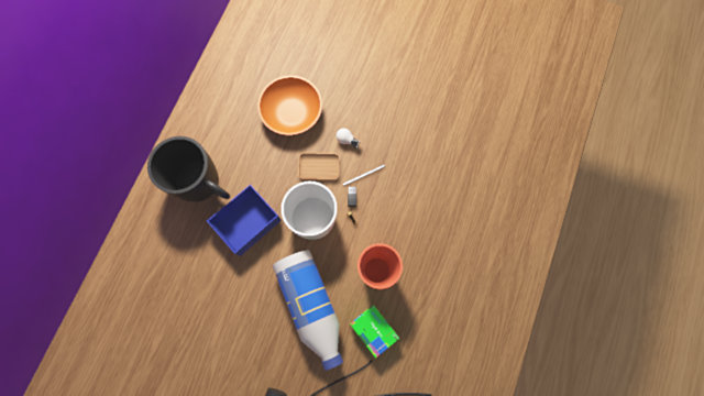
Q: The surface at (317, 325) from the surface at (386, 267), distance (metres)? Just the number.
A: 0.150
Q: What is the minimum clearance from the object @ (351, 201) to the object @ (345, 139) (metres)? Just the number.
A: 0.067
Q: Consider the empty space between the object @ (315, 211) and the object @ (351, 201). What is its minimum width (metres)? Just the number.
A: 0.025
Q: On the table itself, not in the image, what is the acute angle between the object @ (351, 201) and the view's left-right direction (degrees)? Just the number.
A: 90
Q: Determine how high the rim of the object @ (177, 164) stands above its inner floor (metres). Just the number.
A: 0.086
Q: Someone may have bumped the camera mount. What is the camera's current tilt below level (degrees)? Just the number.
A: 76
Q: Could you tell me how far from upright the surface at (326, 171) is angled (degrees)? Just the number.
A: 90
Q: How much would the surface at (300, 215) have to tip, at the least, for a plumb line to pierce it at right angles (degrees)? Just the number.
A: 0
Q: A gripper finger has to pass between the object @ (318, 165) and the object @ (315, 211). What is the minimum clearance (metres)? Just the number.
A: 0.029
